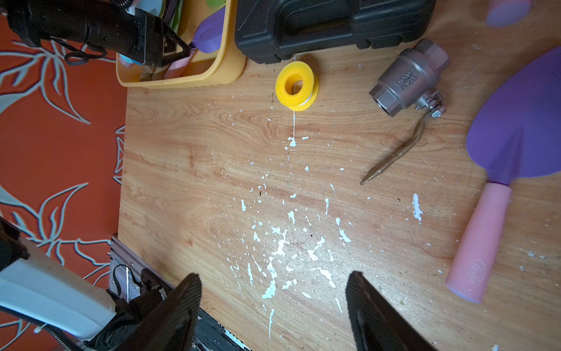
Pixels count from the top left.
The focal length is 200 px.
To face the purple shovel at <497, 140> head-on, the hand should translate 21 centimeters right and 3 centimeters up.
The Euclidean distance from the gripper fingertips to the pink handle at <472, 265> is 20 centimeters.
Along the gripper's pointing direction, the purple shovel at <497, 140> lies ahead of the fingertips by 12 centimeters.
